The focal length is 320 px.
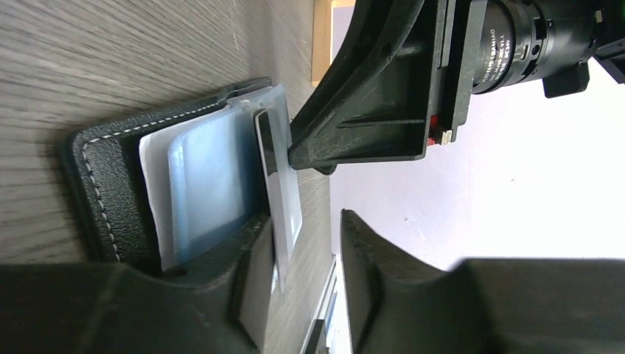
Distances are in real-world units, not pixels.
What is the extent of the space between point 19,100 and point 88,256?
0.120 feet

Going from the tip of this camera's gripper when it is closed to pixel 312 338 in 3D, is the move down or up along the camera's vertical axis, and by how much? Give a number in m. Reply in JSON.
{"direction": "down", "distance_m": 0.154}

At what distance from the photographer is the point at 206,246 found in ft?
0.344

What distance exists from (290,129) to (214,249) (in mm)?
113

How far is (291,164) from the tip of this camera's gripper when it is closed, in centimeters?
4.4

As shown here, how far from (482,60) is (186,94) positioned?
15.7 centimetres

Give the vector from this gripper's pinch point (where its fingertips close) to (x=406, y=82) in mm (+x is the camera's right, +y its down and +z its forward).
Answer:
(54, -71, 26)

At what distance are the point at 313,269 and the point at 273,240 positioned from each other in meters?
0.252

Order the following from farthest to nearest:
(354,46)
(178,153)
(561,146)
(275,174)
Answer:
(561,146)
(354,46)
(275,174)
(178,153)

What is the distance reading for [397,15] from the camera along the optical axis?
0.155m

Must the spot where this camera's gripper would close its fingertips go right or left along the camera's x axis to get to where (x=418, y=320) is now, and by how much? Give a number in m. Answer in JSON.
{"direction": "right", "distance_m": 0.019}

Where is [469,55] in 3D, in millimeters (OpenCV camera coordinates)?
(81, -64, 163)

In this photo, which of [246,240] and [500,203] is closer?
[246,240]

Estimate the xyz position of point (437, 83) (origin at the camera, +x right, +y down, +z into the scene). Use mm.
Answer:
(69, -53, 175)

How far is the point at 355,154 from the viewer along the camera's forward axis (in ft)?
0.618

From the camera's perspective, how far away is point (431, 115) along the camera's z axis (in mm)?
186

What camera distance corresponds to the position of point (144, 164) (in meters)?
0.079

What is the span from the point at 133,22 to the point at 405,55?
12.7 centimetres

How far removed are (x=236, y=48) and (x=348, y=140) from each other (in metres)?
0.078

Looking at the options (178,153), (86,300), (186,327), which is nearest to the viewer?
(86,300)

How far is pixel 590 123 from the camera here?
1.621 ft

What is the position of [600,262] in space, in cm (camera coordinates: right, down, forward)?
(3.2, 0.9, 3.5)

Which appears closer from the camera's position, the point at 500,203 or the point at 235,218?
the point at 235,218

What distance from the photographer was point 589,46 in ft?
0.642

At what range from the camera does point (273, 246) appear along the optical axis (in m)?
0.141

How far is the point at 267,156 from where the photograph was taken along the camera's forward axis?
144 millimetres

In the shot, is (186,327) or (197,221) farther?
(197,221)
